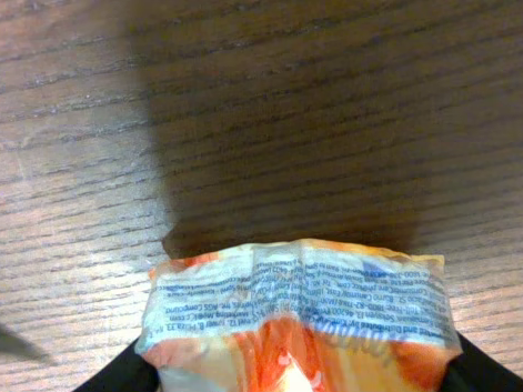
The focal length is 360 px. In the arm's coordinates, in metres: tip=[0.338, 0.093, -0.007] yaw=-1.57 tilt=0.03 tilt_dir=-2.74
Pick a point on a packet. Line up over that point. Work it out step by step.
Packet: at (308, 318)
Spot straight below the gripper: (285, 315)
Gap right in the image ≈ 0.004 m
Gap up in the image ≈ 0.024 m
Image right, in the arm's axes = (cos(yaw), sin(yaw)) = (cos(-1.57), sin(-1.57)) = (0.001, -1.000)
Image up, in the arm's axes = (-sin(yaw), cos(yaw)) = (1.000, 0.001)
Move = gap right × image right + gap up × image up = 0.004 × (0.001, -1.000) + 0.024 × (1.000, 0.001) = (0.024, -0.004) m
Target = tip + move = (0.338, 0.093) + (0.024, -0.004) = (0.362, 0.089) m
Length of the move = √(0.024² + (-0.004)²) = 0.024 m
Lined up to begin with (within 0.02 m)? 0.024 ≥ 0.02, so no
